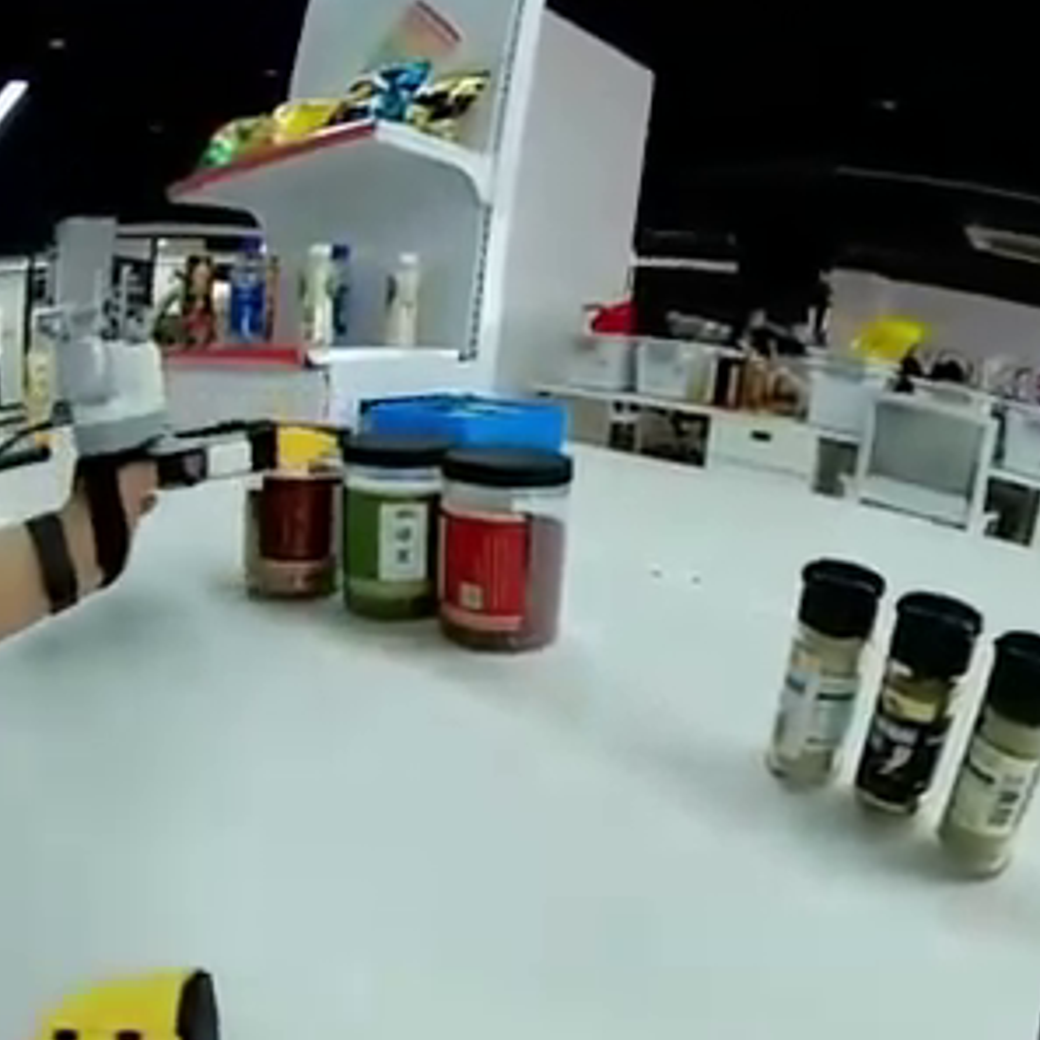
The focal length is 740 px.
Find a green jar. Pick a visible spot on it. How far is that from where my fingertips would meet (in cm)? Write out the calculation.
Where the fingertips would meet: pixel (693, 933), depth: about 12.8 cm
Green jar: pixel (390, 544), depth: about 47.6 cm
Forward = object depth - fingertip depth = 47.6 - 12.8 = 34.8 cm
Right of the fingertips: about -17.4 cm
Down from the fingertips: about -11.4 cm
Distance = sqrt(forward^2 + right^2 + down^2) = sqrt(34.8^2 + (-17.4)^2 + (-11.4)^2) = 40.5 cm
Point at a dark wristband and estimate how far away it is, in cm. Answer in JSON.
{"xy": [47, 527], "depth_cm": 35.4}
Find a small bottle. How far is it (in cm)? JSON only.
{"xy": [842, 597], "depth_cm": 32.7}
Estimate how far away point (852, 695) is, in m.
0.347
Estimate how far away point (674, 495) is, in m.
1.010
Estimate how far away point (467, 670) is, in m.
0.444
